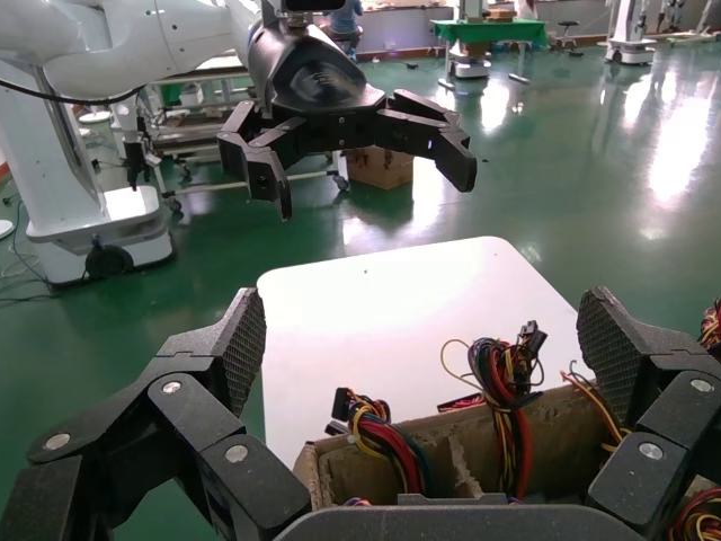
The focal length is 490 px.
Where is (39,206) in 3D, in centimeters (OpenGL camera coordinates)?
(-119.3, 23.7, -188.7)

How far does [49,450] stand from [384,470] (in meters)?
0.333

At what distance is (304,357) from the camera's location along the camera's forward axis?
841 millimetres

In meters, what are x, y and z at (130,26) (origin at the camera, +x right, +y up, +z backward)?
(-0.248, 0.263, -0.543)

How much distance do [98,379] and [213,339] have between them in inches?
67.81

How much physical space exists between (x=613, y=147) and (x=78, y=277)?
124.04 inches

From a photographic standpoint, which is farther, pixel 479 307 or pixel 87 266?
pixel 87 266

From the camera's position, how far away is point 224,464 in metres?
0.081

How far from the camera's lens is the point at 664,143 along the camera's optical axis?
317.3 centimetres

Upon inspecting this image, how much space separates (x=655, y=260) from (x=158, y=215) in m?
2.142

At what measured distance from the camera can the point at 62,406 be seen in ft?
4.993

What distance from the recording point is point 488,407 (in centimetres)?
39.2

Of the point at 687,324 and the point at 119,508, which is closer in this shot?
the point at 119,508

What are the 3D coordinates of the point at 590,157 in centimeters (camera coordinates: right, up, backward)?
(146.2, 71.8, -303.8)

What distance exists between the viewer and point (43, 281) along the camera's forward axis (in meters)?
2.140

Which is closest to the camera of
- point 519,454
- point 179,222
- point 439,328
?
point 519,454

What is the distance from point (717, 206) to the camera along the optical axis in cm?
242.1

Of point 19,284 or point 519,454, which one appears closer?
point 519,454

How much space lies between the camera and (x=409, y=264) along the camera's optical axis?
106.6cm

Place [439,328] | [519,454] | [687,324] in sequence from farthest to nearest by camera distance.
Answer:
[687,324]
[439,328]
[519,454]

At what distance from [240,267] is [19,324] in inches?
32.60

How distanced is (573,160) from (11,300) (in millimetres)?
3014

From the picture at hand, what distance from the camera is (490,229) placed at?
237.9 centimetres
